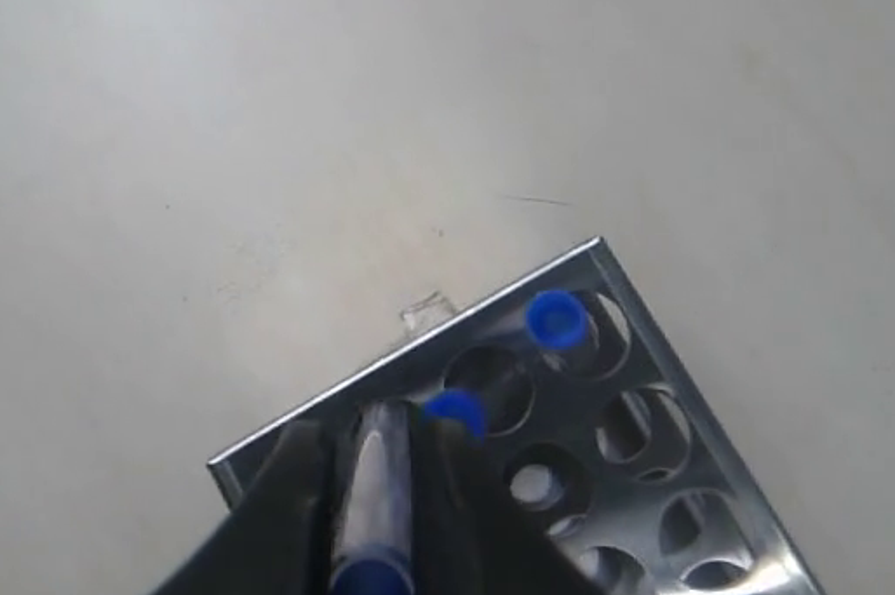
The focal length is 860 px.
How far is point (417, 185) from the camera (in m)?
0.299
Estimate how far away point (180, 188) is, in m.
0.305
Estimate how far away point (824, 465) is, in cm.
27.6
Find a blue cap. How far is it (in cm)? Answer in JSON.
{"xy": [554, 312], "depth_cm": 16.9}
